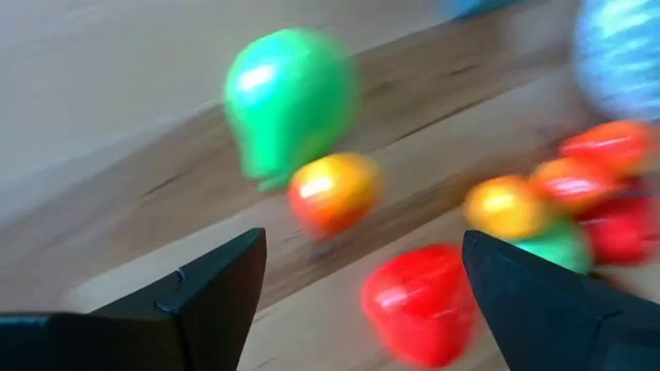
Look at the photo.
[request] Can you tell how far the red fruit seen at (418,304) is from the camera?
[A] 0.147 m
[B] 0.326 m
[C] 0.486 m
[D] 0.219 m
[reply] A
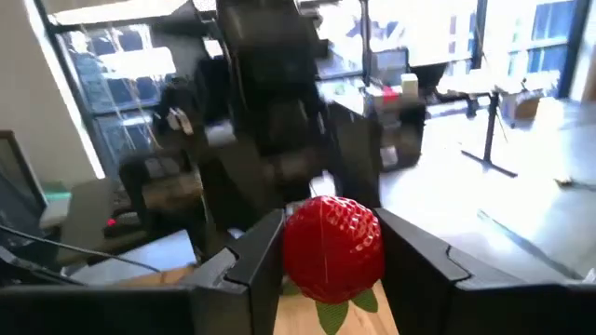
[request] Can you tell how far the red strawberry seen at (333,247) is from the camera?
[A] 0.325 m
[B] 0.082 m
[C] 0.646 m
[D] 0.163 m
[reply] B
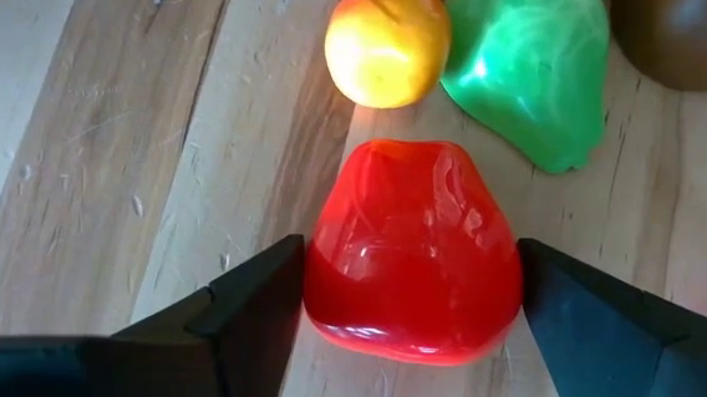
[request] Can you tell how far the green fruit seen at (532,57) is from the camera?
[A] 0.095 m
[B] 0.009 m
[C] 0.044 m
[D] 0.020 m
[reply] A
